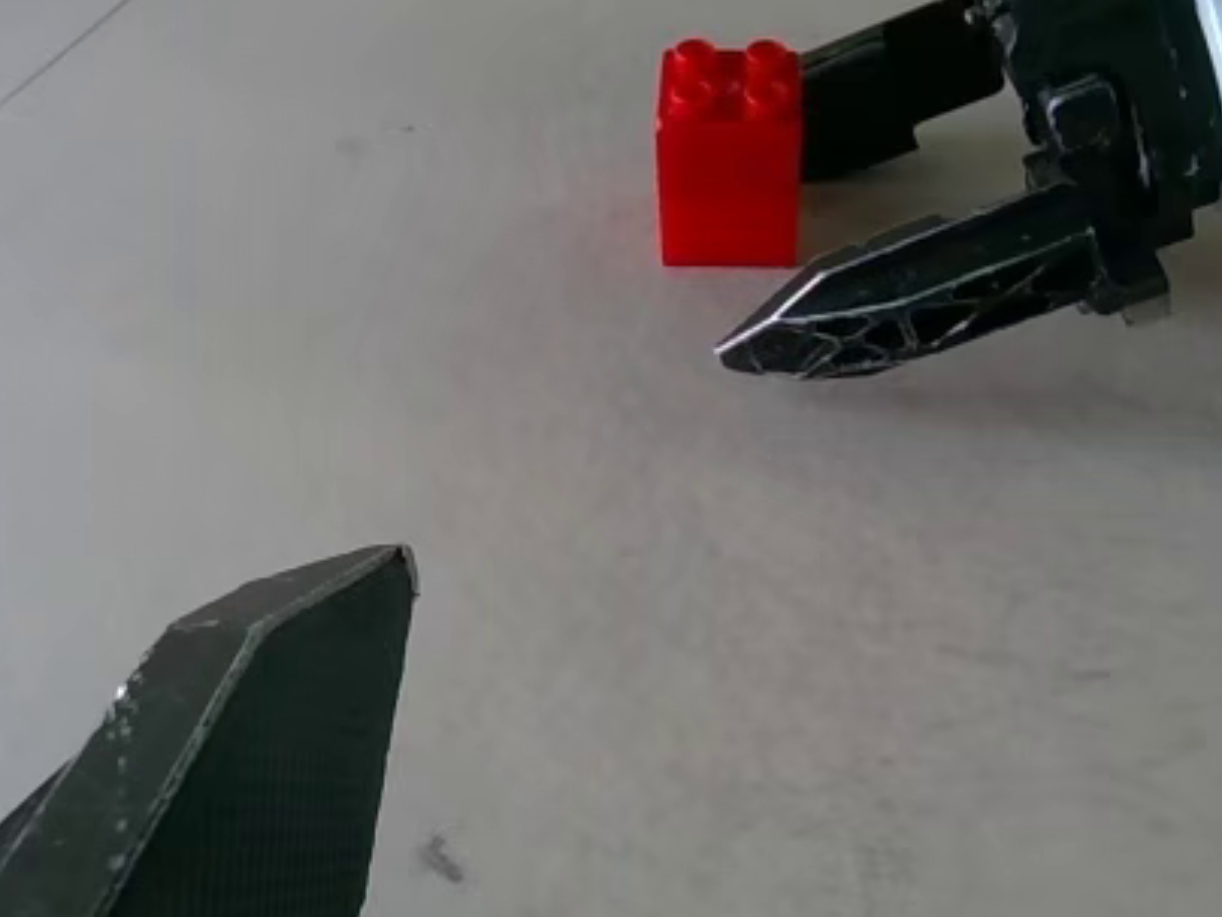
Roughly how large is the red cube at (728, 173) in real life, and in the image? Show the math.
True span ≈ 4.5 cm
Edges: (728, 52), (728, 264)
Span in pixels = 264 - 52 = 212 px
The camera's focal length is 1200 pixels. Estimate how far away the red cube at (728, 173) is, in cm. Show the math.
Depth = focal length · true span / span in pixels = 1200 · 4.5 / 212 = 25.5 cm
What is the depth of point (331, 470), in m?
0.232
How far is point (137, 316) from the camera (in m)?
0.259
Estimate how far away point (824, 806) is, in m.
0.187
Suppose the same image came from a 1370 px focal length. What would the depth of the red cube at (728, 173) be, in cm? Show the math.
Depth = focal length · true span / span in pixels = 1370 · 4.5 / 212 = 29.1 cm
